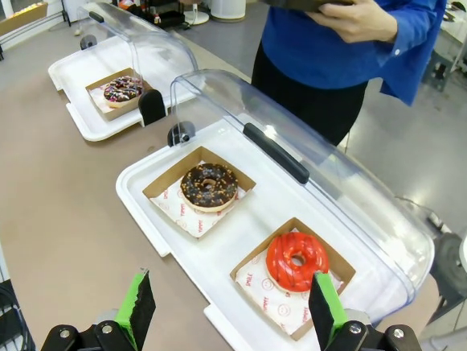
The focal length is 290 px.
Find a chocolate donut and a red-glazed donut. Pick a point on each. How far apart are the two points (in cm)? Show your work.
Chocolate donut: at (210, 184), depth ≈ 47.9 cm
Red-glazed donut: at (299, 245), depth ≈ 40.9 cm
Difference in the image plane ≈ 16.1 cm
Depth difference = 47.9 − 40.9 = 7.0 cm
Straight-line distance = √(difference in the image plane² + depth difference²) = √(16.1² + 7.0²) = 17.6 cm
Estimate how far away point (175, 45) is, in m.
0.529
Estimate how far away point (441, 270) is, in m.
0.957
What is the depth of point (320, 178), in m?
0.289
